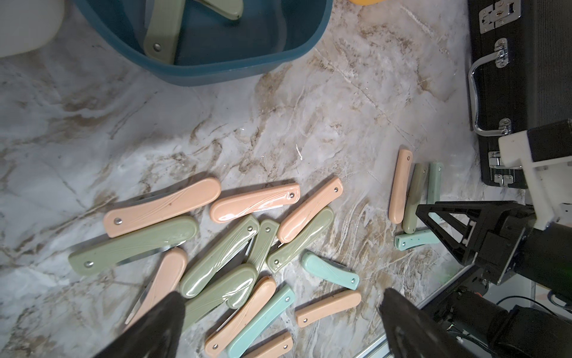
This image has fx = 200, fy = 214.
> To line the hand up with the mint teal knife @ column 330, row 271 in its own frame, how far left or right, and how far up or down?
Right by 6.2 centimeters; down by 11.9 centimeters.
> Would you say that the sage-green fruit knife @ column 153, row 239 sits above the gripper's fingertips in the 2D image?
Yes.
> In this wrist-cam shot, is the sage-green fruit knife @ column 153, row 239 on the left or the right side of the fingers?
Left.
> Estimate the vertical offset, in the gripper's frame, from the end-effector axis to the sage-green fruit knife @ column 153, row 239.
Down by 3.3 centimeters.
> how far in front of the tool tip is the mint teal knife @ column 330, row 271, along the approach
12.0 centimeters.
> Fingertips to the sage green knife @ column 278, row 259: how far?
13.6 centimeters.
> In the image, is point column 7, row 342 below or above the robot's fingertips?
Below.
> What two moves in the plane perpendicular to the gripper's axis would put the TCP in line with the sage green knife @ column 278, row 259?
Left by 0.4 centimeters; down by 8.5 centimeters.
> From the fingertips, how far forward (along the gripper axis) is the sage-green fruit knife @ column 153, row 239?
7.8 centimeters.
